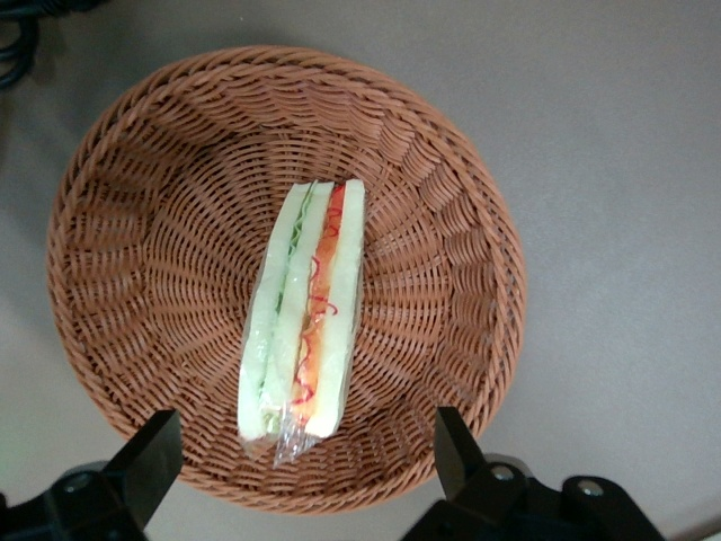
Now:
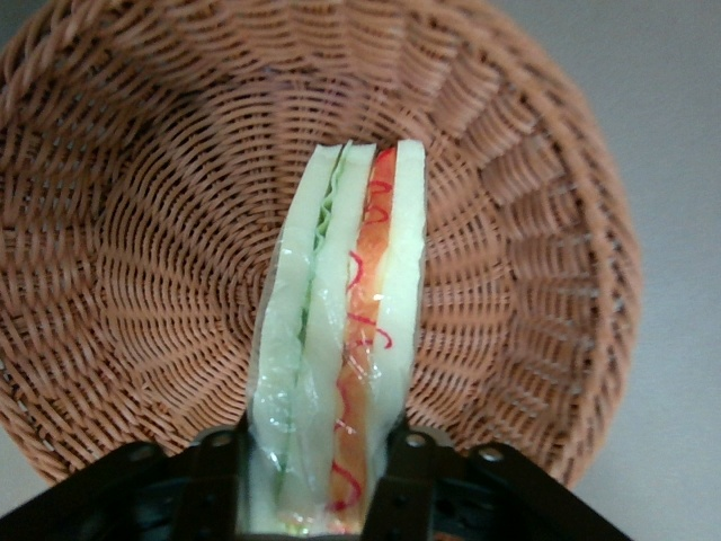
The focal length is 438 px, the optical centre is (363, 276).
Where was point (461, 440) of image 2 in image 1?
[423, 390]
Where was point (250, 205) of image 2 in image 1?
[255, 223]
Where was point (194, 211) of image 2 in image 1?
[215, 230]
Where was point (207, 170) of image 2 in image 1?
[223, 200]
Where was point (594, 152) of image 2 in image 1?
[481, 175]
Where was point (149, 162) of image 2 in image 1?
[181, 197]
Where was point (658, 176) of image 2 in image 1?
[550, 183]
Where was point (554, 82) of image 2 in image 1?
[448, 131]
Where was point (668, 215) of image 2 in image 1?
[561, 211]
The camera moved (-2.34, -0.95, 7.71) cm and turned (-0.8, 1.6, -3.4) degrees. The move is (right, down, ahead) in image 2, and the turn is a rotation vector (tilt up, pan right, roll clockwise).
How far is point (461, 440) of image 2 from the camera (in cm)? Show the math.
Match in image 1: (423, 390)
Lens distortion: small
Corrected for the turn = (423, 390) rotated by (0.8, -1.6, 3.4) degrees = (404, 386)
Shift in x = 404 - 461 = -57 px
Pixels from centre = 404 - 363 = 41 px
Depth = (focal length · move right - pixels from centre · move ahead) / shift = (438 · (-2.34) - 41 · 7.71) / (-57) = (-1024.92 - 316.11) / (-57) = -1341.03 / (-57) = 23.5 cm
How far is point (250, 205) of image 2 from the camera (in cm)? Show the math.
Match in image 1: (255, 223)
Lens distortion: small
Corrected for the turn = (255, 223) rotated by (0.8, -1.6, 3.4) degrees = (245, 210)
Shift in x = 245 - 250 = -5 px, too small to triangulate
Depth ≈ 21.5 cm
